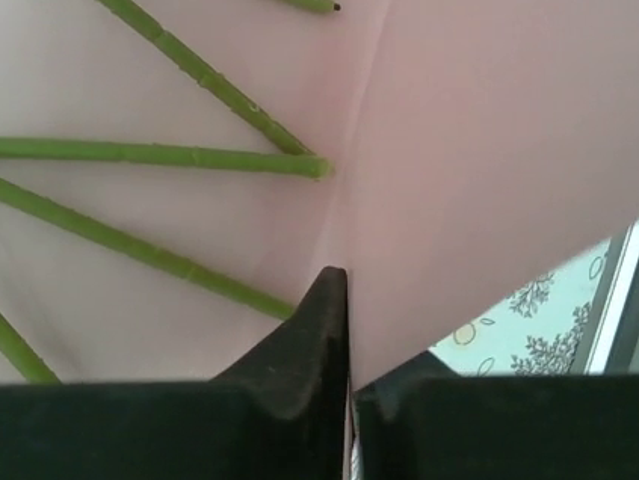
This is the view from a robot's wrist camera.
Depth estimate for point 618,447, please.
A) 0.15 m B) 0.03 m C) 0.07 m D) 0.32 m
B)
Camera distance of point 46,79?
A) 0.07 m B) 0.30 m C) 0.15 m
C)
Guess how far point 257,79 is from the lens.
A) 0.16 m B) 0.04 m C) 0.08 m
A)
Looking at this photo, what's the depth of point 64,230?
A) 0.07 m B) 0.15 m C) 0.10 m
B)
I need to know: is point 91,254 over 0.095 m from the camera?
A) Yes B) No
A)
Point 618,447 from point 91,254, distance?
A) 0.04 m B) 0.07 m C) 0.30 m D) 0.15 m
D)
